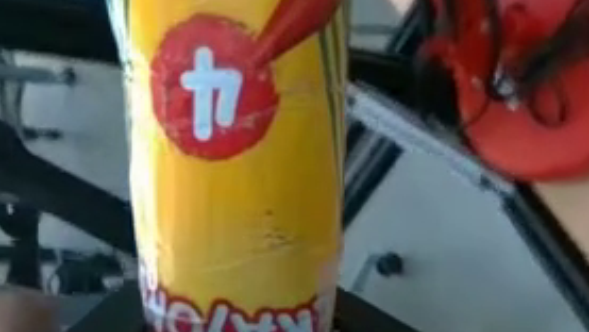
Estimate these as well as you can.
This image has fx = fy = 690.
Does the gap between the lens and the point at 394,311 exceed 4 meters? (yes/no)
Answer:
No
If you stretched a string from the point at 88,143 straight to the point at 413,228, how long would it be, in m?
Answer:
3.205 meters
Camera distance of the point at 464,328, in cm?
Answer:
168.3 centimeters
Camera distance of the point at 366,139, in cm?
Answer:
67.0 centimeters
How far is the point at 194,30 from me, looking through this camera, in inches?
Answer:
3.1 inches
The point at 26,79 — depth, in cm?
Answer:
502.7 centimeters
